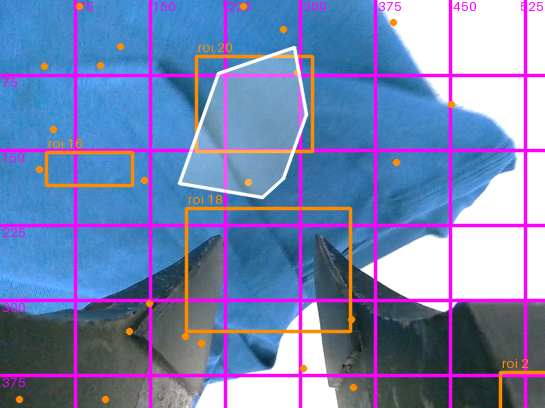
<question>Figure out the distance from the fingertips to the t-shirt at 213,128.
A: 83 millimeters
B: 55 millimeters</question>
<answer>B: 55 millimeters</answer>
